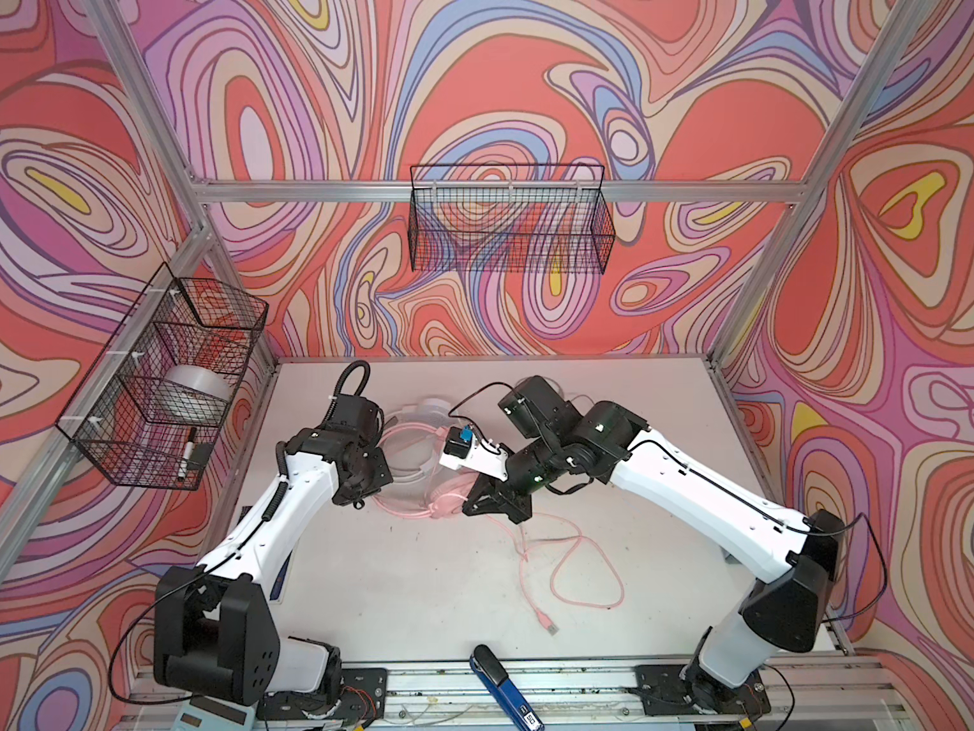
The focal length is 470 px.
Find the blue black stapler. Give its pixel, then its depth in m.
(521, 712), 0.694 m
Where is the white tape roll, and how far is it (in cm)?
(184, 392), 70.9 cm
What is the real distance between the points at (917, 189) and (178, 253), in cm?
125.3
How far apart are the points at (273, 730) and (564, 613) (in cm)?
49.6
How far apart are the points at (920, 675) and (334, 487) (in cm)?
90.9
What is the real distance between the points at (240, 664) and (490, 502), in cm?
36.3
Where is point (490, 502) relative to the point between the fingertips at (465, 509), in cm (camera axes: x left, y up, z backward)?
-3.6, 1.4, 1.1
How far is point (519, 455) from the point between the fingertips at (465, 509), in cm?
13.7
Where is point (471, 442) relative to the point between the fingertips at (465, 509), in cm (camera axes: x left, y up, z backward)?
-0.9, 10.6, 8.8
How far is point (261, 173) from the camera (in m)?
0.92
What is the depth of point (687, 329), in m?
1.24
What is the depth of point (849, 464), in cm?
83.4
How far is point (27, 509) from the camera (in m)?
0.56
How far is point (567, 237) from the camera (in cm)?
104.7
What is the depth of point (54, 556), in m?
0.62
